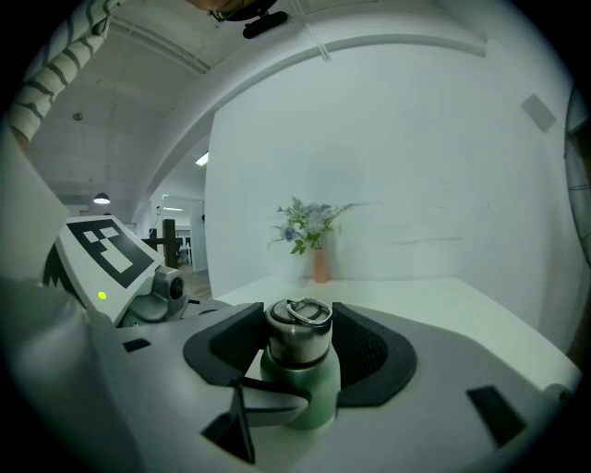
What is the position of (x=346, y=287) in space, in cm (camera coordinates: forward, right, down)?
(44.6, 17.3, 17.8)

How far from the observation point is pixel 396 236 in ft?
1.414

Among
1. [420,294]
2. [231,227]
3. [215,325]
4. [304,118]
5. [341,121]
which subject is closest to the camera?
[215,325]

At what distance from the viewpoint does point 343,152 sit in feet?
1.630

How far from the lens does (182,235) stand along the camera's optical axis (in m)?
3.840

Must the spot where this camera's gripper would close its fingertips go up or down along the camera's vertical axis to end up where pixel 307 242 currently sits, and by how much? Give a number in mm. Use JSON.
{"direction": "up", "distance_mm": 30}

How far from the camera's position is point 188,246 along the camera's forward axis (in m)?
3.967

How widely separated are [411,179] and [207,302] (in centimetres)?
63.4

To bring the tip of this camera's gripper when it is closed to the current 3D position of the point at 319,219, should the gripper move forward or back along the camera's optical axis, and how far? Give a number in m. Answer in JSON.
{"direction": "forward", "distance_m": 0.322}

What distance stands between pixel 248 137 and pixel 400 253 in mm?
982

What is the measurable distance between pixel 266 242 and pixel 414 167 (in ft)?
2.298

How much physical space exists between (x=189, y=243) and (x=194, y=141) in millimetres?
3832

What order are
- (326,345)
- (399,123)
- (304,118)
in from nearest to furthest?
(326,345), (399,123), (304,118)

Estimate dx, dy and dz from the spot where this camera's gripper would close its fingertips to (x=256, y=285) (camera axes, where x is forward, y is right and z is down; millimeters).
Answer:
(413, -150, 143)

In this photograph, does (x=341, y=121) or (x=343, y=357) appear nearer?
(x=343, y=357)

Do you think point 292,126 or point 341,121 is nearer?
point 341,121

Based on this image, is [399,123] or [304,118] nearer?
[399,123]

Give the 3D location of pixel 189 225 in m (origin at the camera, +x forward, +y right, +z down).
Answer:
(3.903, -3.467, -0.329)

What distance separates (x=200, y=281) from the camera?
2.992 m

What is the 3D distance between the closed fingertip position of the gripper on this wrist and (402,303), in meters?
0.358

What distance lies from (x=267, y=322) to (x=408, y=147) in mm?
667

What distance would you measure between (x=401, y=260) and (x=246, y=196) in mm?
780

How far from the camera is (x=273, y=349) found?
8.9 cm

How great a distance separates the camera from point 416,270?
400 mm

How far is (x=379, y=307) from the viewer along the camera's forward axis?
300 mm

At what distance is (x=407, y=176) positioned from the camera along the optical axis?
401mm

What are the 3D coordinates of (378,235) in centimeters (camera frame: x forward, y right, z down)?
(46.0, 29.5, -0.3)
